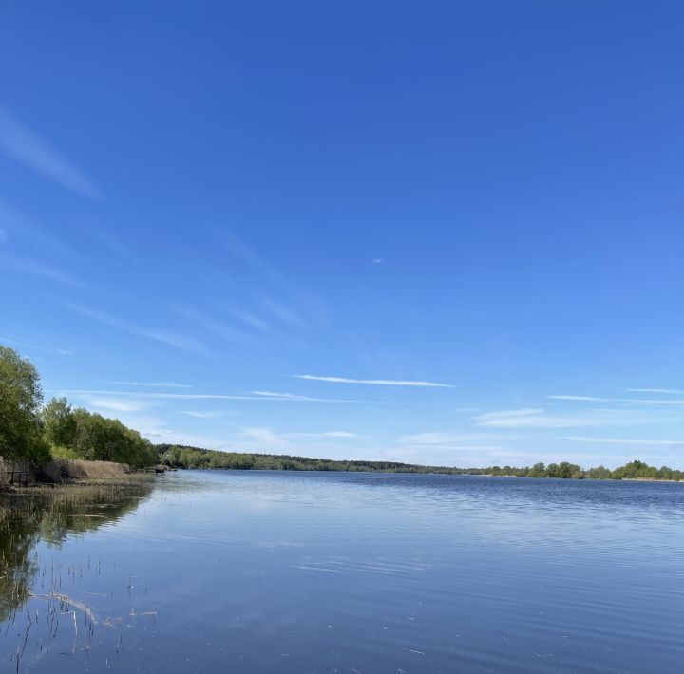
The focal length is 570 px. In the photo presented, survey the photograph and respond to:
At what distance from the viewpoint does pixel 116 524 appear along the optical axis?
4184 cm

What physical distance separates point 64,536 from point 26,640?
20.4 meters

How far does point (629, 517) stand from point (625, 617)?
5049 cm

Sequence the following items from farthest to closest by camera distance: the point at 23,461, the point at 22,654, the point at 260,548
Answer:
1. the point at 23,461
2. the point at 260,548
3. the point at 22,654

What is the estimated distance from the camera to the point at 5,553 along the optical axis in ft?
91.6

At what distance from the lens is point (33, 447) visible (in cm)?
6788

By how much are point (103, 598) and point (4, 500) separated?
38987mm

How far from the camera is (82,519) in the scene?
141 ft

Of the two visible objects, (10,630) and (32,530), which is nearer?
(10,630)

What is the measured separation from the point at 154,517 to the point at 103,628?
32.6m

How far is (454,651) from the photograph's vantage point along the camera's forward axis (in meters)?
16.5

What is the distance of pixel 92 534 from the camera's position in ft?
119

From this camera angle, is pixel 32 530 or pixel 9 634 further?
pixel 32 530

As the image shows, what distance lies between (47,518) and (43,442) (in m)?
34.0

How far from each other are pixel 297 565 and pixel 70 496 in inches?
1777

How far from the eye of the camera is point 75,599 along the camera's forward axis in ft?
67.5

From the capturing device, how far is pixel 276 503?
69.6 metres

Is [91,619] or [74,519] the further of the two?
[74,519]

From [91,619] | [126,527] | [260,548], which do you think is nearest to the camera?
[91,619]

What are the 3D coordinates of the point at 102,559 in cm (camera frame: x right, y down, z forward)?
(-1192, 1107, 2817)

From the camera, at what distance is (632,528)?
2084 inches

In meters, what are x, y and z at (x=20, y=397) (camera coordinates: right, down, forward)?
(-38.15, 7.16, 67.25)

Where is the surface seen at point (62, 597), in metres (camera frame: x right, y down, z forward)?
(-9.86, 9.19, 19.98)
